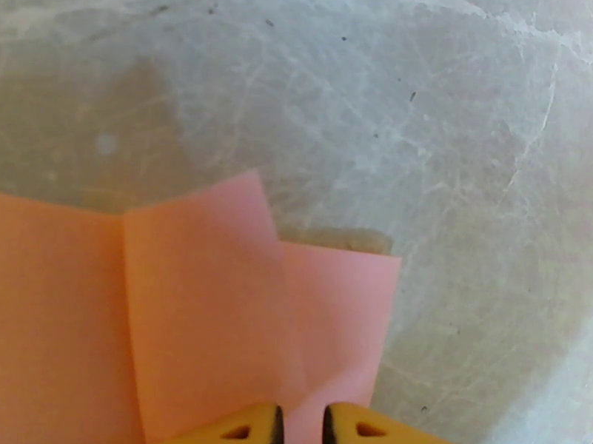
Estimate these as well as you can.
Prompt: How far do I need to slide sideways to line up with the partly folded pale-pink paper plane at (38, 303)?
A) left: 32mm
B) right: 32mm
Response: A)

